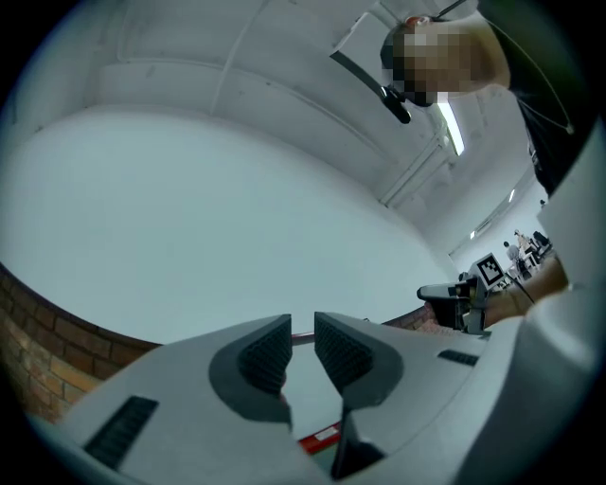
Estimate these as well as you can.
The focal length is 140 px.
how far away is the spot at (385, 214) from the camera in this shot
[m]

Around 1.549 m.

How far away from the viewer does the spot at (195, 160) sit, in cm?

About 47.9 cm.

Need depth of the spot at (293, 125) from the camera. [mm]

Roughly 1204 mm.

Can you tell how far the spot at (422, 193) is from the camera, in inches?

It's roughly 89.8 in from the lens.

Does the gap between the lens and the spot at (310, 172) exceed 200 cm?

nope

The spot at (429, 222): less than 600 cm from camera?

yep

